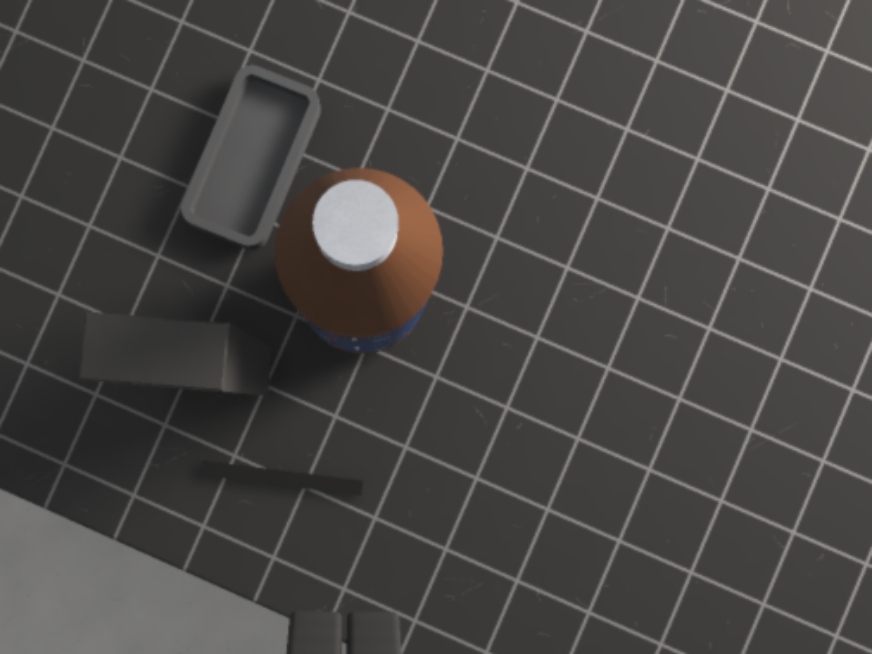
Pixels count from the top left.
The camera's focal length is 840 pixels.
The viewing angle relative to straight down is 7 degrees.
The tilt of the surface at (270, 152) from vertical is 90 degrees.
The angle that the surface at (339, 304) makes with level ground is 58 degrees.
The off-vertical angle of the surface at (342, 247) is 90 degrees.
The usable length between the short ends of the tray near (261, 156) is 8.5 centimeters.
